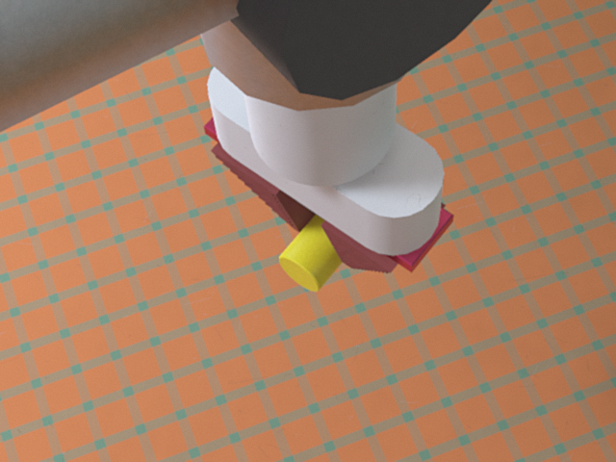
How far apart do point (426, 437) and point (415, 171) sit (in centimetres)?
25.7

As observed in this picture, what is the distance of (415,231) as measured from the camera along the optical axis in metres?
0.391

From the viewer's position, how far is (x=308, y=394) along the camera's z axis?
2.041ft

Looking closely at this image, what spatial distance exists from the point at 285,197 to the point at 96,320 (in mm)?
240

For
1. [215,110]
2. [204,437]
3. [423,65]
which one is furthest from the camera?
[423,65]

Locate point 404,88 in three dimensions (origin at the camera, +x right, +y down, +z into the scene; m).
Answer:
(0.055, -0.082, 0.704)

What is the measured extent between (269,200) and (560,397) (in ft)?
0.807

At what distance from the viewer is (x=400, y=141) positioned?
1.283ft

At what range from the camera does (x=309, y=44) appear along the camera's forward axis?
0.832 feet

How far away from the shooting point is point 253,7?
0.248m

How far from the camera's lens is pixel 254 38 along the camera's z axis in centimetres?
26.3

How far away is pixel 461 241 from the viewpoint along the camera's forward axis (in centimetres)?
66.0

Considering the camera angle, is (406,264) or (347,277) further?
(347,277)

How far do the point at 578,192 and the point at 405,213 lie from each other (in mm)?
316

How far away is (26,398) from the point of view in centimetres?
62.2

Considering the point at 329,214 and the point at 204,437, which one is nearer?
the point at 329,214

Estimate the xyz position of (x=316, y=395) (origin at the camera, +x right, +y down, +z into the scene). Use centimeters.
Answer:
(0.4, 8.3, 62.2)

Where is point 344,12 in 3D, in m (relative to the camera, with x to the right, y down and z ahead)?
(0.007, -0.045, 0.253)

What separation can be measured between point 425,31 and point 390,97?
0.245 feet

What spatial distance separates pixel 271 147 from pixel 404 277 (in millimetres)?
290

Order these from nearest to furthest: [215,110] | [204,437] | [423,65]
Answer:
[215,110], [204,437], [423,65]

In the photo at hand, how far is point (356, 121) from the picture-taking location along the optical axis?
35.3 centimetres
